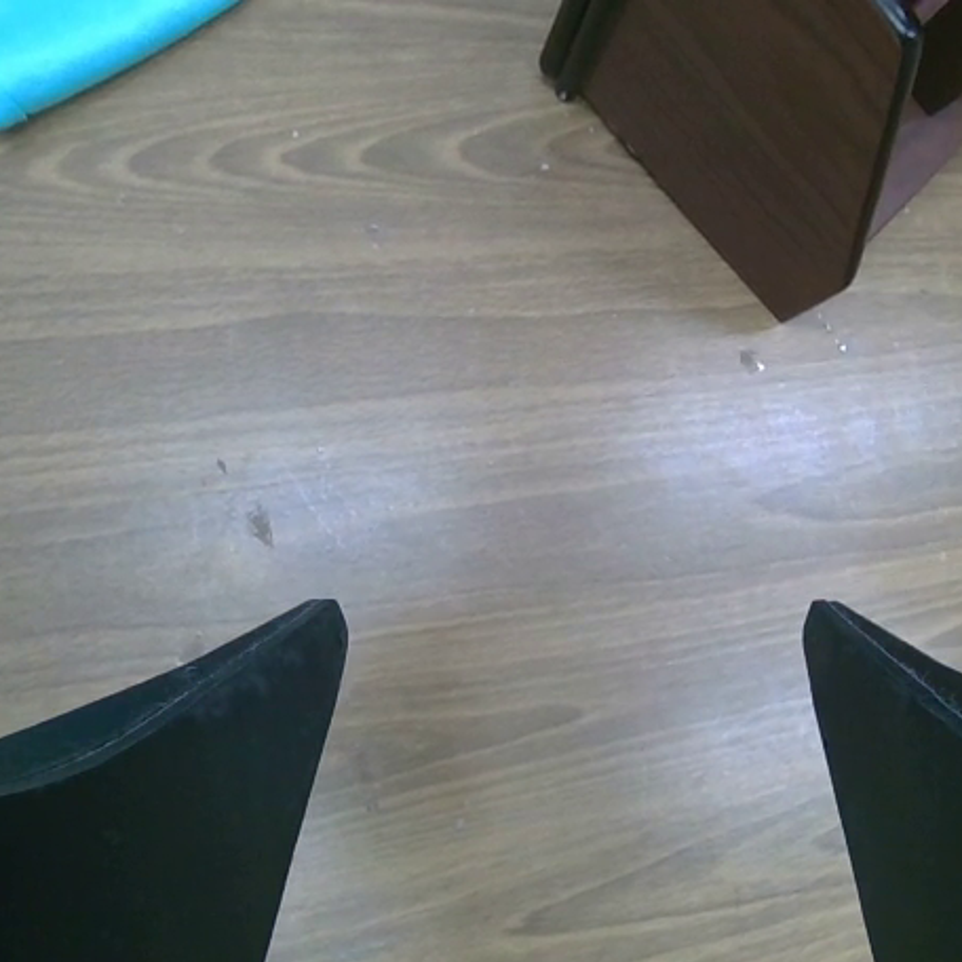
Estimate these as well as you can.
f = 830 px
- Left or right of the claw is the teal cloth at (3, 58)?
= left
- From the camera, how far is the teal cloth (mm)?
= 257
